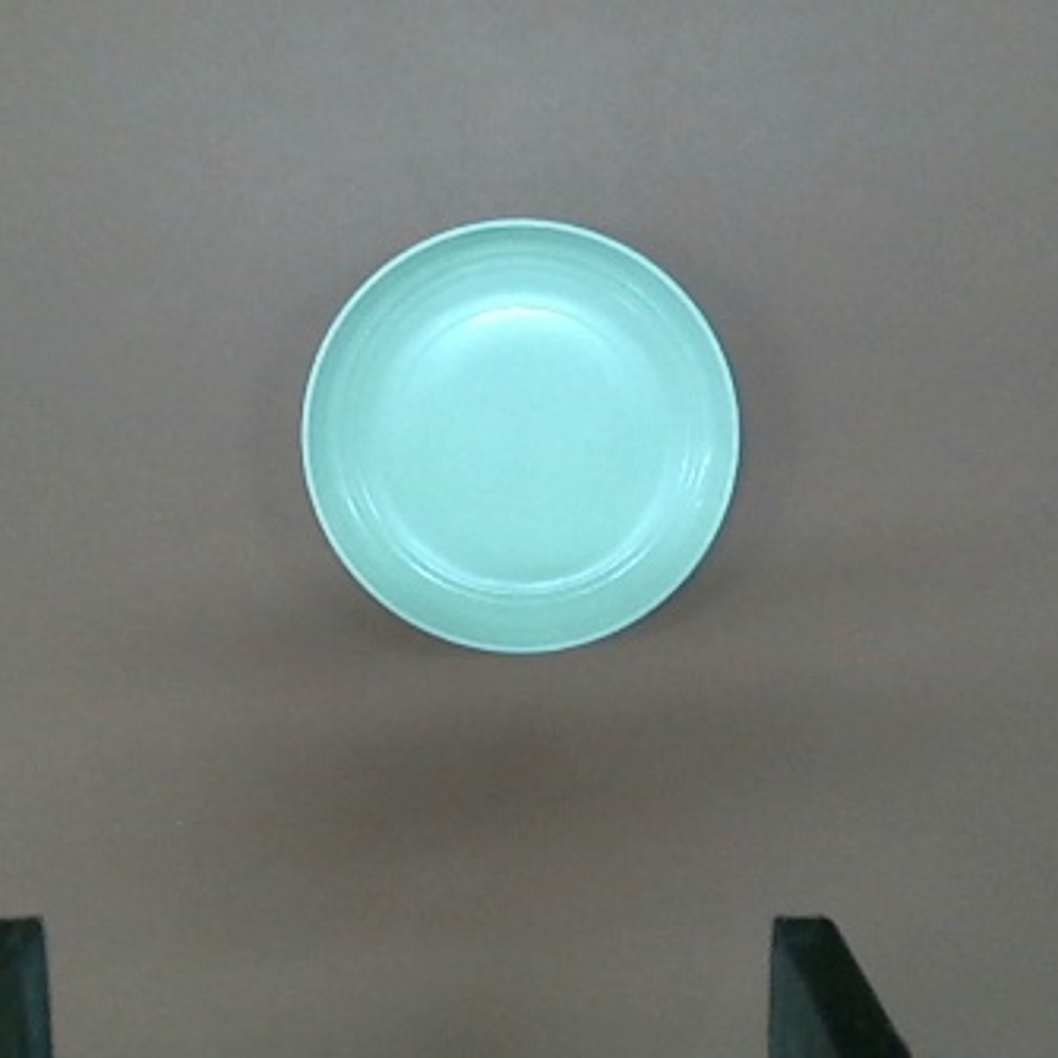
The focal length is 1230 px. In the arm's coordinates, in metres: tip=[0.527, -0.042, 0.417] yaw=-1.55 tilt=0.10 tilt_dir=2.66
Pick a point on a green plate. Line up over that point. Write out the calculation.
Green plate: pixel (519, 396)
Spot straight below the gripper: (509, 458)
Gap right in the image ≈ 0.006 m
Gap up in the image ≈ 0.029 m
Image right, in the arm's axes = (cos(yaw), sin(yaw)) = (cos(-1.55), sin(-1.55)) = (0.021, -1.000)
Image up, in the arm's axes = (-sin(yaw), cos(yaw)) = (1.000, 0.021)
Move = gap right × image right + gap up × image up = 0.006 × (0.021, -1.000) + 0.029 × (1.000, 0.021) = (0.029, -0.005) m
New position = tip + move = (0.527, -0.042) + (0.029, -0.005) = (0.556, -0.047) m
Distance to move = √(0.029² + (-0.005)²) = 0.029 m
Lined up already (within 0.02 m)? 0.029 ≥ 0.02, so no
